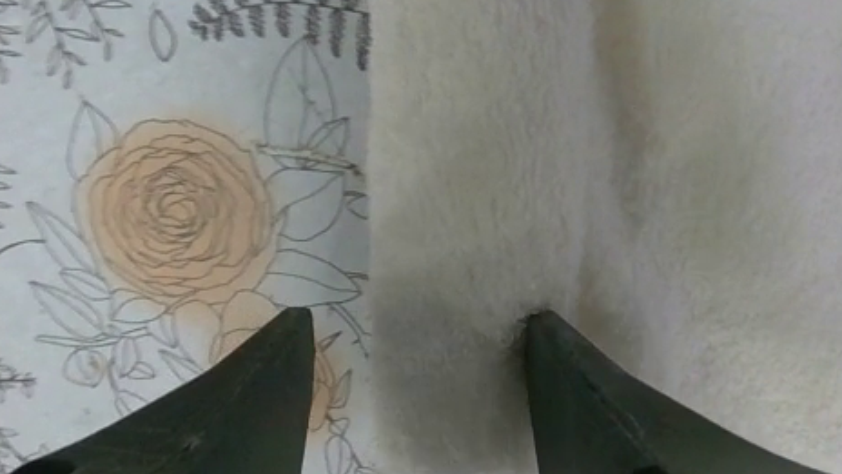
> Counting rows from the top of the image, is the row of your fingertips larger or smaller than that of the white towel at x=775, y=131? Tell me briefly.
The row number is larger for the fingertips.
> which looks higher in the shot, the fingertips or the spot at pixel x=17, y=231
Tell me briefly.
In the shot, the spot at pixel x=17, y=231 appears higher than the fingertips.
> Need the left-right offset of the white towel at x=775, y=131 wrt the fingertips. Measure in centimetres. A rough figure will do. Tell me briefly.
Around 7 cm to the right.
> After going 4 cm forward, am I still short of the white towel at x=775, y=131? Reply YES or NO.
NO.
